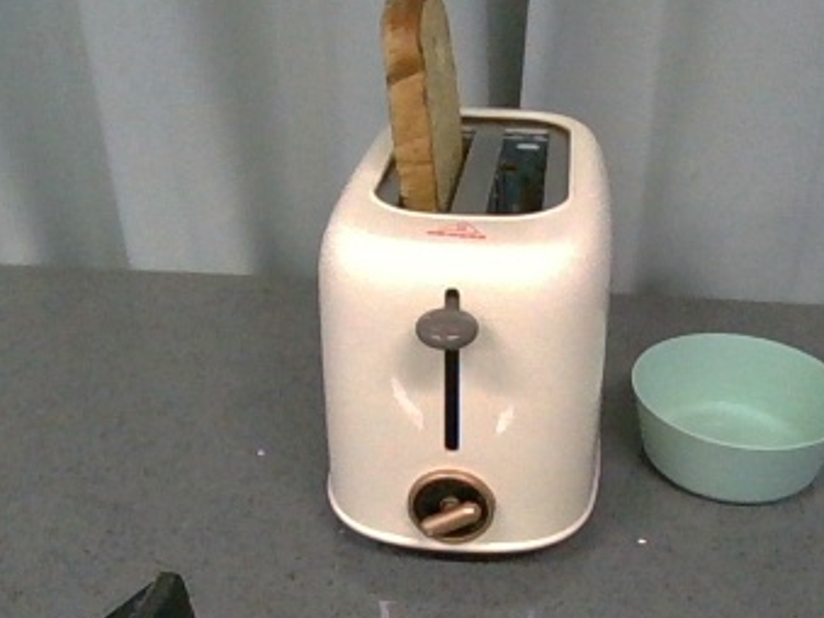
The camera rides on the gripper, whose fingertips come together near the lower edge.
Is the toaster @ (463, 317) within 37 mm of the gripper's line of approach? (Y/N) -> N.
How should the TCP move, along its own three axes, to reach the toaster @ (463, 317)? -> 17 mm left / 89 mm down / 270 mm forward.
